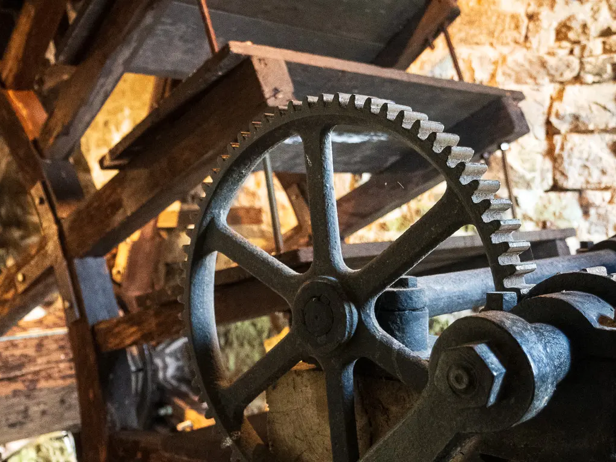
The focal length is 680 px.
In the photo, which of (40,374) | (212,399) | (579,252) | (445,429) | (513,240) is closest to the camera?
(445,429)

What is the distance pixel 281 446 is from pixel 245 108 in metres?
0.86

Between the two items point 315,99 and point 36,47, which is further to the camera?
point 36,47

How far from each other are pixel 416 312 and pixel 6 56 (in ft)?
6.64

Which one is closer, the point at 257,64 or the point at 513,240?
the point at 513,240

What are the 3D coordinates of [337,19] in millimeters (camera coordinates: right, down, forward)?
(112, -812, 2612)

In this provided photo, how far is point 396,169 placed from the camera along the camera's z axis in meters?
2.92

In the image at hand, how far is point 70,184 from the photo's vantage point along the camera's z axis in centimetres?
255

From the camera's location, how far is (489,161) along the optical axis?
3.23m

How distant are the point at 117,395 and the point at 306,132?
5.49 feet

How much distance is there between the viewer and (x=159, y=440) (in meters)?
2.20

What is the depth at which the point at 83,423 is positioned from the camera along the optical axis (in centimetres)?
252

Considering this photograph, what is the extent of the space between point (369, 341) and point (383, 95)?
48.3 inches

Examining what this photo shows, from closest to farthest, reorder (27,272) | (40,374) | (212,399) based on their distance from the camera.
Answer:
(212,399) → (27,272) → (40,374)

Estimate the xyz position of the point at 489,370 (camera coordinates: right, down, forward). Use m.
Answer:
(0.20, 0.15, 0.74)

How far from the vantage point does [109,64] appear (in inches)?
84.9

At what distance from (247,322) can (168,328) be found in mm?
2183

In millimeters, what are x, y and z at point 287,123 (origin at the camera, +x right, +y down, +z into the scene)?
(-38, -196, 1237)

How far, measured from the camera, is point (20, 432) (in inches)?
123

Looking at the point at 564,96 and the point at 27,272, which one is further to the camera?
the point at 564,96

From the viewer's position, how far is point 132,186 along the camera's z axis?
7.16ft

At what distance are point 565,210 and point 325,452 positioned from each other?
8.37 feet

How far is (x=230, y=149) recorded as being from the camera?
4.41 ft
